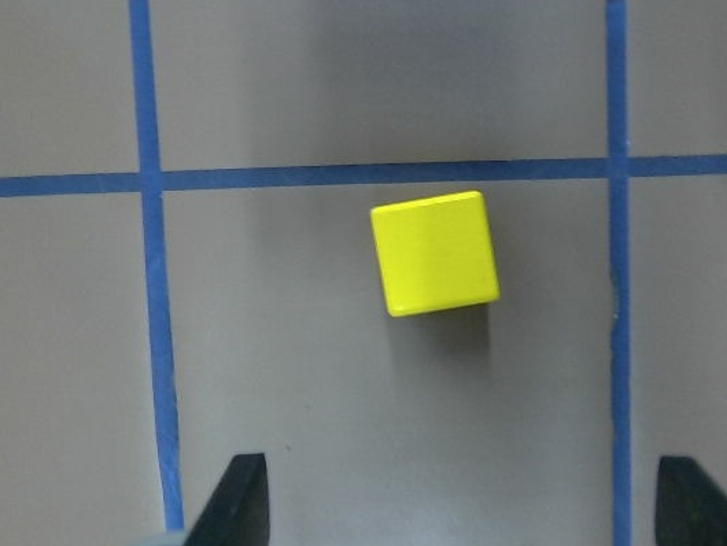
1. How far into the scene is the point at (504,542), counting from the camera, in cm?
34.4cm.
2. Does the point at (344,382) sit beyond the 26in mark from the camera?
No.
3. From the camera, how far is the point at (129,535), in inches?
14.2in.
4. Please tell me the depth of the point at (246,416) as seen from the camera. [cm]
34.8cm.
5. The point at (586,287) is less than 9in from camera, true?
No.
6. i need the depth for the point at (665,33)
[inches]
12.3in.
